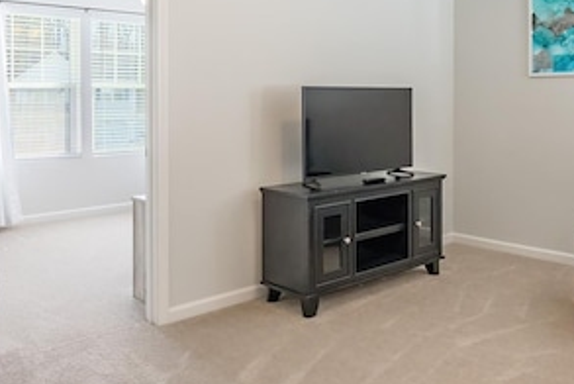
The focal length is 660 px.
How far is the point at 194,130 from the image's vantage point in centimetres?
374

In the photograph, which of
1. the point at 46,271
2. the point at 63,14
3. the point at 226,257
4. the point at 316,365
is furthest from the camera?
the point at 63,14

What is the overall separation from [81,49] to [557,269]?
513 cm

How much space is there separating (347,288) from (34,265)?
2.45m

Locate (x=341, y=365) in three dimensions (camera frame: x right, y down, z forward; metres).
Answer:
(0.26, 0.80, 3.14)

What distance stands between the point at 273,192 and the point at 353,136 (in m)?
0.66

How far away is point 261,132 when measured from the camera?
160 inches

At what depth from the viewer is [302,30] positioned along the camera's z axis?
4.23 meters

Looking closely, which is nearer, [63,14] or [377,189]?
[377,189]

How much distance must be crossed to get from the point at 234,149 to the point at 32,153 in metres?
3.62

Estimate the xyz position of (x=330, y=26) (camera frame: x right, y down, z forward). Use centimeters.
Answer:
(29, -113, 440)

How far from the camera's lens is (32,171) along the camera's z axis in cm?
669

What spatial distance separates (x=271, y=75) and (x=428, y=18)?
1.76 m

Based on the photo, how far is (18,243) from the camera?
18.9ft

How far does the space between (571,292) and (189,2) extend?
292 centimetres

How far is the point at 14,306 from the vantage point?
4051 millimetres

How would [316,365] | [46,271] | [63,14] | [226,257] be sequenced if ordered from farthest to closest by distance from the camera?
[63,14]
[46,271]
[226,257]
[316,365]

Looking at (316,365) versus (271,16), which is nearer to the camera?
(316,365)

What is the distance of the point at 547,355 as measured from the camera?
126 inches

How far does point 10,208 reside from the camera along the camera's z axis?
20.9ft

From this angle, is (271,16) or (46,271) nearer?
(271,16)

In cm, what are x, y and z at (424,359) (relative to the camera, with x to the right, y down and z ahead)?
(65, 79, 319)

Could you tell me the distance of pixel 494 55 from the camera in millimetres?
5139
